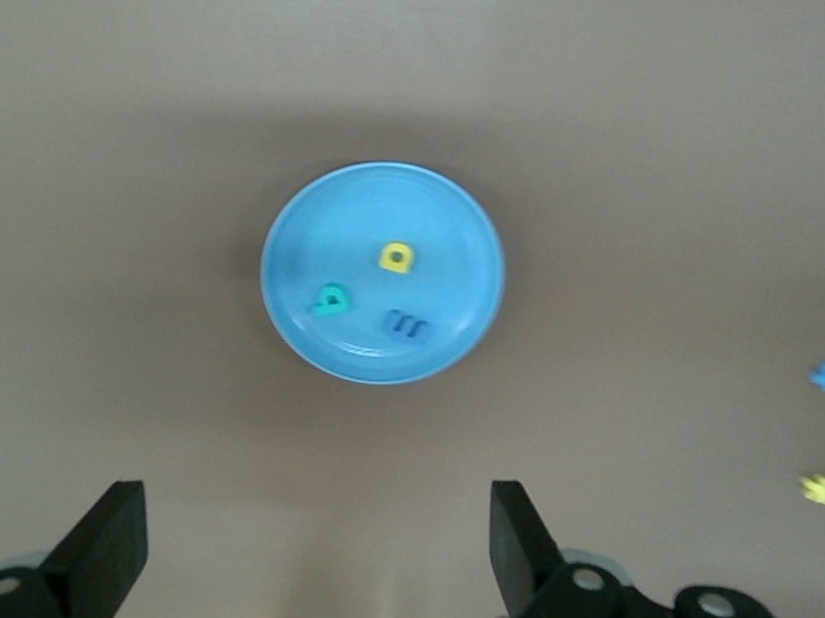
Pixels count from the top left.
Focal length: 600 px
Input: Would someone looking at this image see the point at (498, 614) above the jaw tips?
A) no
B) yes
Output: A
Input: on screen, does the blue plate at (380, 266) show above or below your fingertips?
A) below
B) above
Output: B
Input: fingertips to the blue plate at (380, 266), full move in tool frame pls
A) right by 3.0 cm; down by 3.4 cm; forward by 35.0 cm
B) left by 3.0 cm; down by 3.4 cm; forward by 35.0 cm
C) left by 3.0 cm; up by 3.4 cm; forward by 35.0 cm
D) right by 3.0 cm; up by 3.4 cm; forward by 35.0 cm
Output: D
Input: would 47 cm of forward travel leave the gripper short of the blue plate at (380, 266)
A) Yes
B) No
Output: B
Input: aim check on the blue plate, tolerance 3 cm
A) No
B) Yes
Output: A
